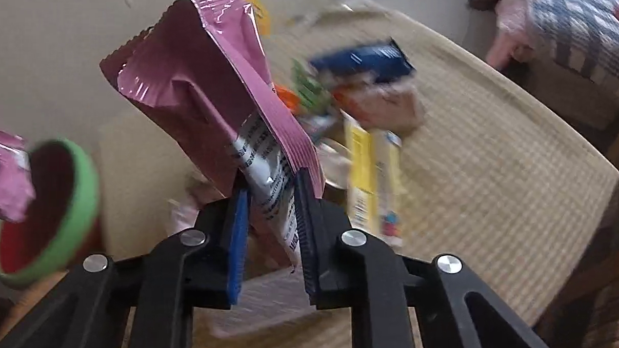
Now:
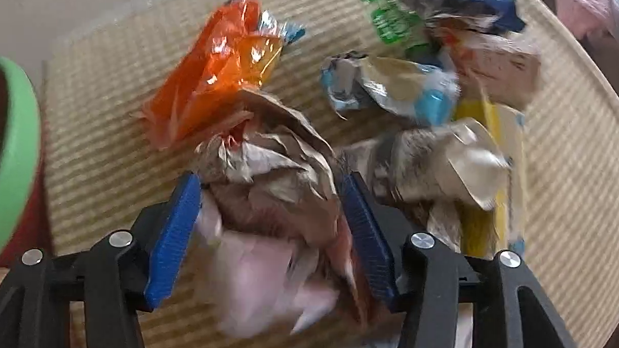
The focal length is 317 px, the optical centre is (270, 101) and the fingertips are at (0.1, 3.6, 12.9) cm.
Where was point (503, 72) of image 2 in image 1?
[381, 108]
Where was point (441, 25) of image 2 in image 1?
[333, 89]
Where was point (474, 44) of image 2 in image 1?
[357, 95]
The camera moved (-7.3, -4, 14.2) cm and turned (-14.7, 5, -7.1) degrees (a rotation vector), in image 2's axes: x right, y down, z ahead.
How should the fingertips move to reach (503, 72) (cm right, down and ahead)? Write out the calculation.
In image 1: (381, 108)
Lens distortion: too large to triangulate
Estimated depth ~ 17.9 cm
Right of the camera ~ 16.5 cm
Down from the camera ~ -2.1 cm
Offset = (right, down, depth) - fingertips = (16.5, -2.1, 17.9) - (0.1, 3.6, 12.9) = (16.4, -5.7, 5.0) cm
Between the fingers? no
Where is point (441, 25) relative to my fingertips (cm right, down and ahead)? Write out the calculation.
In image 1: (333, 89)
Lens distortion: too large to triangulate
Estimated depth ~ 19.8 cm
Right of the camera ~ 12.2 cm
Down from the camera ~ -5.4 cm
Offset = (right, down, depth) - fingertips = (12.2, -5.4, 19.8) - (0.1, 3.6, 12.9) = (12.1, -9.0, 6.9) cm
Between the fingers? no
